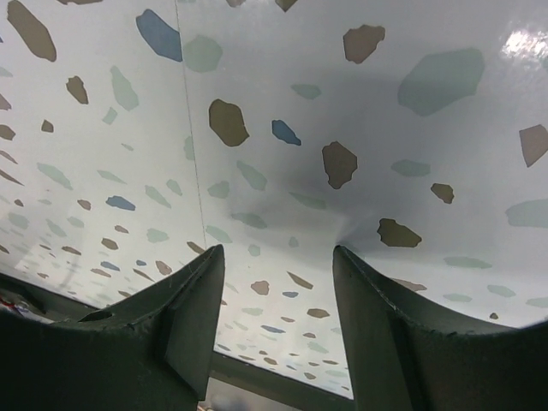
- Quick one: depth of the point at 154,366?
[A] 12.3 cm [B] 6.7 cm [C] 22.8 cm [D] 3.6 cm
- B
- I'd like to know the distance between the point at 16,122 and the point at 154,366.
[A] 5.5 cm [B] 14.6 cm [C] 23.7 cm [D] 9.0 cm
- B
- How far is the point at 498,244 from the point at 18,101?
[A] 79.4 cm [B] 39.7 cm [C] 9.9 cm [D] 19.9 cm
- D
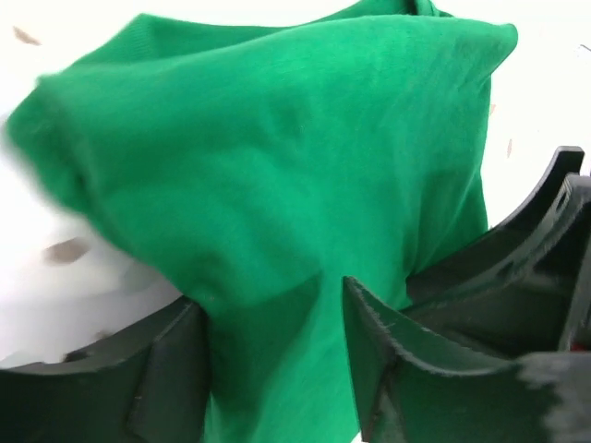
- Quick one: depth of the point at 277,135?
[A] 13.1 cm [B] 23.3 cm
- A
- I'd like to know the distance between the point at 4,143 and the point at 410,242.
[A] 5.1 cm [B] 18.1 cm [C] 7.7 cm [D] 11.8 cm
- B
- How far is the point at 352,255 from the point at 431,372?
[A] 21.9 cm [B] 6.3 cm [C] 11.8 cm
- C
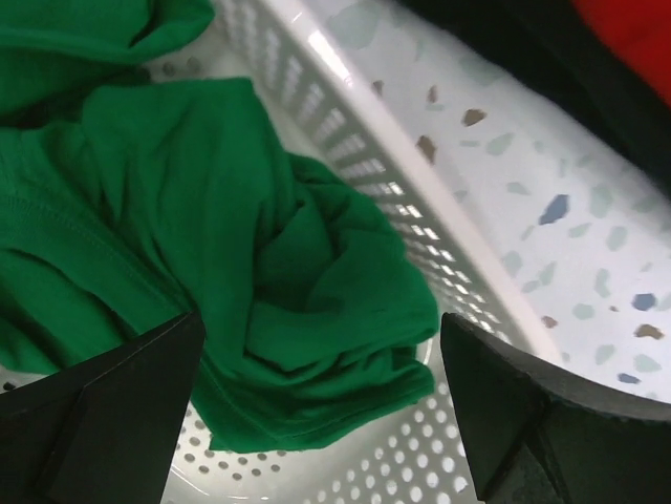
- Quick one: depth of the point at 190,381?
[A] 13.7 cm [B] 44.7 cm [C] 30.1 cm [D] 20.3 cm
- A
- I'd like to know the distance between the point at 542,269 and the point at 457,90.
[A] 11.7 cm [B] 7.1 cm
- A
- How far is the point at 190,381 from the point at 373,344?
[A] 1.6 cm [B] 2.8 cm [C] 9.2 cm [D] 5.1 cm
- C
